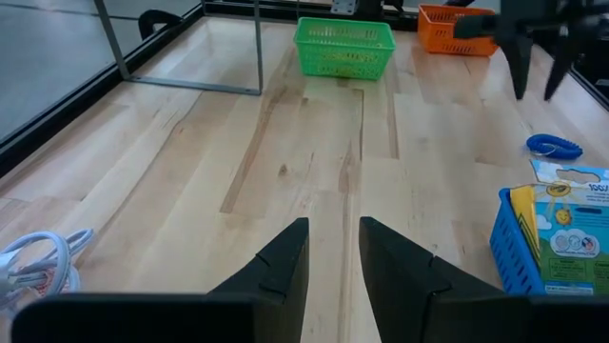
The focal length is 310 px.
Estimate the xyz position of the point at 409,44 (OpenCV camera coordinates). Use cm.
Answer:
(20.0, -25.5, 60.0)

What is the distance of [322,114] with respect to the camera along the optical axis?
409 millimetres

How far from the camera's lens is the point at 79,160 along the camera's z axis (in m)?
0.328

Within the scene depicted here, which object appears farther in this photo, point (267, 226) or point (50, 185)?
point (50, 185)

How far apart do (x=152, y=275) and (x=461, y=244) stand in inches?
10.15

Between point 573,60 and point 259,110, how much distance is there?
0.356 m

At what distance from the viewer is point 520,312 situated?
3.8cm

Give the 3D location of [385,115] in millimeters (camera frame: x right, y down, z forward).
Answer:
(105, -79, 413)

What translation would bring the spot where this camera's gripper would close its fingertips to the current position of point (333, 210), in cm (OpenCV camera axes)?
(1.5, 1.4, 18.2)

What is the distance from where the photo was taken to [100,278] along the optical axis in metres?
0.236

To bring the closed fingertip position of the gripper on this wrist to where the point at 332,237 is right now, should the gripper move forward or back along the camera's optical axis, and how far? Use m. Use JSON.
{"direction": "forward", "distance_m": 0.160}

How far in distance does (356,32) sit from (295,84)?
0.159m

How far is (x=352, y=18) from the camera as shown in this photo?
666 millimetres

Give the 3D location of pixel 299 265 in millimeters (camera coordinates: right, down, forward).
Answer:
(-2, 22, 73)

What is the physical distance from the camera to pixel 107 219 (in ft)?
0.904

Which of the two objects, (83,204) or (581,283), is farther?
(83,204)

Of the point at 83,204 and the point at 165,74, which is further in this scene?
the point at 165,74

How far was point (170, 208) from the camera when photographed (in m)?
0.287

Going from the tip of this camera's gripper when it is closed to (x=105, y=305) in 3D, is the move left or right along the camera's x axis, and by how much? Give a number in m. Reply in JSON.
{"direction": "left", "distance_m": 0.033}

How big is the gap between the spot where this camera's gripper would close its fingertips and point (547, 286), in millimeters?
177

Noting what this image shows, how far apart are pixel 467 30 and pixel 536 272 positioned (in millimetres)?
290

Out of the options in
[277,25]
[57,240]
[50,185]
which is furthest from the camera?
[277,25]

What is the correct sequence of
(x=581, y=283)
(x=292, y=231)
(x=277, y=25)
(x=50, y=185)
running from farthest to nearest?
(x=277, y=25)
(x=50, y=185)
(x=581, y=283)
(x=292, y=231)

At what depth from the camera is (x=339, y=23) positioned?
52.1 centimetres

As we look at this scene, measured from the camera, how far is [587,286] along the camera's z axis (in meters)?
0.198

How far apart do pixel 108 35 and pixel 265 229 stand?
0.354 m

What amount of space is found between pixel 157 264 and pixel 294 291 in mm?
218
